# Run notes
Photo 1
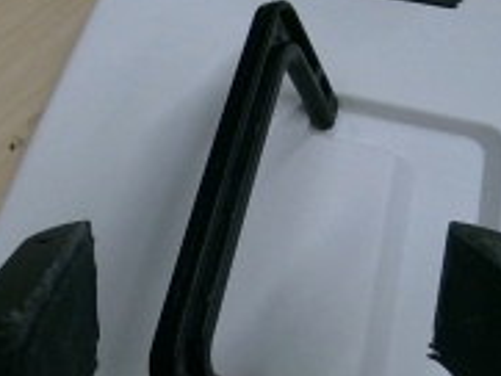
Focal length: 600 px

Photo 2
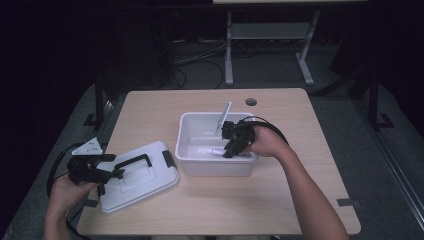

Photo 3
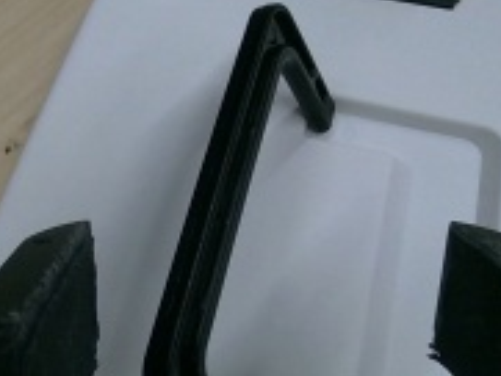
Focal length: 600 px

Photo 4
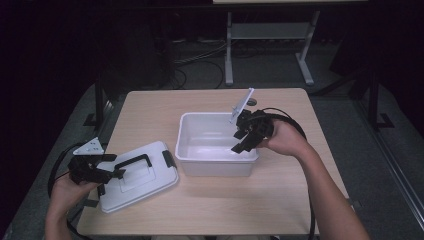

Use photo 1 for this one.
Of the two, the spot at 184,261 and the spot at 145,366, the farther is the spot at 145,366.
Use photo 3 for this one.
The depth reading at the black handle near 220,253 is 129 mm.
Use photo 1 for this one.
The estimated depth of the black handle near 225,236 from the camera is 131 mm.
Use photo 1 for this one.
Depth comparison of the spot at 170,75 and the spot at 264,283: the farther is the spot at 170,75.
